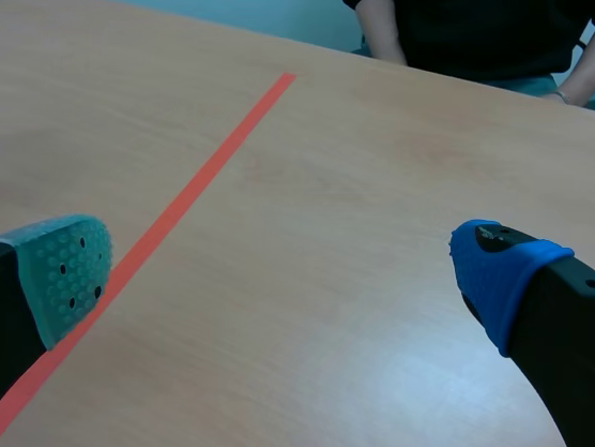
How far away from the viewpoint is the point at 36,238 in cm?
8.7

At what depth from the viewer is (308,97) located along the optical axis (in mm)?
560

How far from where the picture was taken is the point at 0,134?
1.638ft

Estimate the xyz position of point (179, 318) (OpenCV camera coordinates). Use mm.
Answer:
(-96, 78, 347)

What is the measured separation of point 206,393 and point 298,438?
0.07 m

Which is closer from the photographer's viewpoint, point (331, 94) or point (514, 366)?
point (514, 366)

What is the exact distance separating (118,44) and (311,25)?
2.053ft

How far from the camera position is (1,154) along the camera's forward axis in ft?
1.56

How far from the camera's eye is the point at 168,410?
30.1cm

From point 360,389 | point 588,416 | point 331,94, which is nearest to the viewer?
point 588,416

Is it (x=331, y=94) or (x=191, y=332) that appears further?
(x=331, y=94)

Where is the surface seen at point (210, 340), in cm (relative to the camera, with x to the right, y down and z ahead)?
(-6.9, 9.3, 33.5)

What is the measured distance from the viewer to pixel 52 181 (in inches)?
17.70

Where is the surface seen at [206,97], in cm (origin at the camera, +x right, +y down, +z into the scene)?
(-12.0, -16.6, 55.5)

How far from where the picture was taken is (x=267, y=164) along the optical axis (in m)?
0.47

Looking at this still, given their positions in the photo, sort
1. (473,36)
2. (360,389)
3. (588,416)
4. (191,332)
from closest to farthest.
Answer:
(588,416)
(360,389)
(191,332)
(473,36)

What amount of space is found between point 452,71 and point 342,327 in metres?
0.65

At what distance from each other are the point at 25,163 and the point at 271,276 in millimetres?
310

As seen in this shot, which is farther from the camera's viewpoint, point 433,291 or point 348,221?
point 348,221

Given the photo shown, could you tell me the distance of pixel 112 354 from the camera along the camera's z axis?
0.33m

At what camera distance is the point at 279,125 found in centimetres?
51.8

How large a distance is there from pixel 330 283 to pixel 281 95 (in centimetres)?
29.7

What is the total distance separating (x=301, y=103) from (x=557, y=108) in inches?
13.95
